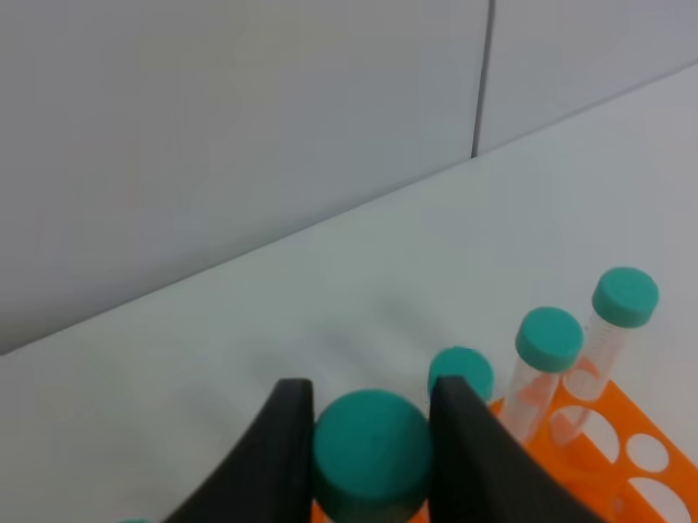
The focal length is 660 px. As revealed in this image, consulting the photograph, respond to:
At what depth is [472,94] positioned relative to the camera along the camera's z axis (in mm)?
500

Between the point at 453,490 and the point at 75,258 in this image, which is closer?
the point at 453,490

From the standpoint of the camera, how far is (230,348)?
1.332 feet

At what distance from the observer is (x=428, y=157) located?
0.515 metres

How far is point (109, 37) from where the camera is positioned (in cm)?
32.6

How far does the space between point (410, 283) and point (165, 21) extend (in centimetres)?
21.8

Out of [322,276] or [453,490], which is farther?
[322,276]

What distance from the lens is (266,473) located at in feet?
0.288

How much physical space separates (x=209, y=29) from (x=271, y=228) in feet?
0.503

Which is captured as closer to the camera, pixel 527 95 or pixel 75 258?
pixel 75 258

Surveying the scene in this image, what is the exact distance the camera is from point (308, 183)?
460mm

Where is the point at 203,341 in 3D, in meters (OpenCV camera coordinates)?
(-0.093, 0.047, 0.409)

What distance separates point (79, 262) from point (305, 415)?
328 millimetres

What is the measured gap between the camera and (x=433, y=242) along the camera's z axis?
471mm

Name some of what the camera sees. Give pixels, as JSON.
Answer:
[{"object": "test tube", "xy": [371, 451]}]

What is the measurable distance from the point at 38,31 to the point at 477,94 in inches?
12.17

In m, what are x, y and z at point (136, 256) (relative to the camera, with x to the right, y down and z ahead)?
(-0.136, -0.006, 0.416)

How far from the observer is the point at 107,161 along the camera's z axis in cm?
36.2
